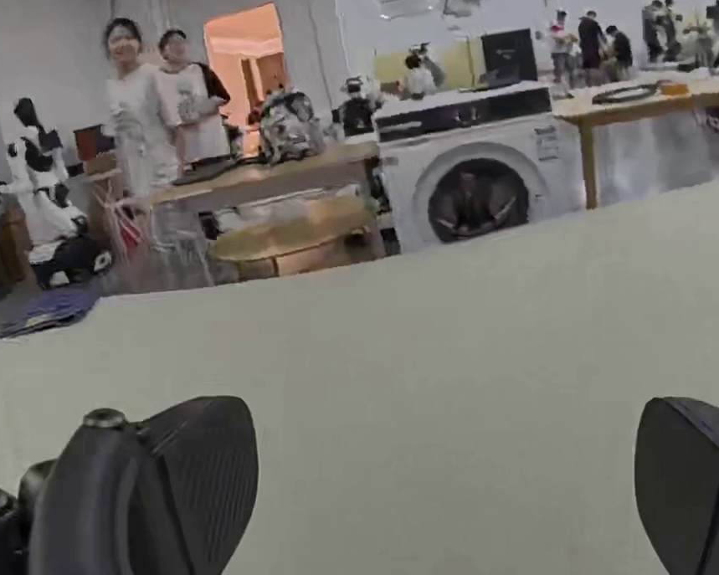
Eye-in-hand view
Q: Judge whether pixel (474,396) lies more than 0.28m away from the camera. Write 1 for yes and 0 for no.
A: 1
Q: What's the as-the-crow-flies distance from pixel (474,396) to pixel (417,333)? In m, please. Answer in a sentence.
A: I get 0.19m.
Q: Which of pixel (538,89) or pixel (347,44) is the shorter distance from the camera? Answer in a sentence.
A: The nearer one is pixel (538,89).
